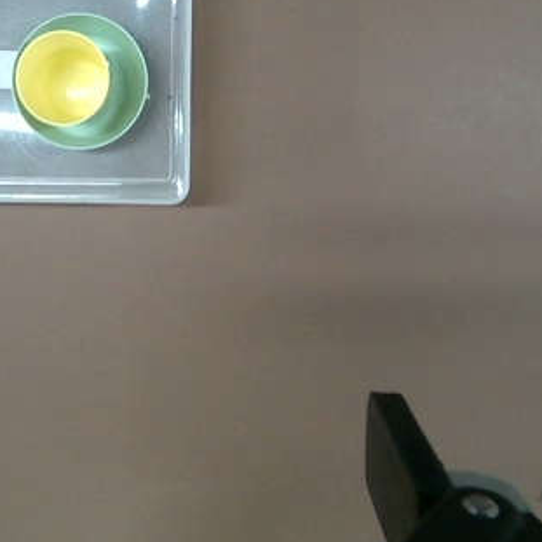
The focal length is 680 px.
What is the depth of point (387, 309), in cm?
65.4
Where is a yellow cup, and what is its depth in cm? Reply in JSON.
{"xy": [60, 75], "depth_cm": 56.3}
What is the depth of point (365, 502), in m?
0.659
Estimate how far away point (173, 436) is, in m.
0.649
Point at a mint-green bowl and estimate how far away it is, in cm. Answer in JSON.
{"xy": [122, 108], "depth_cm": 58.6}
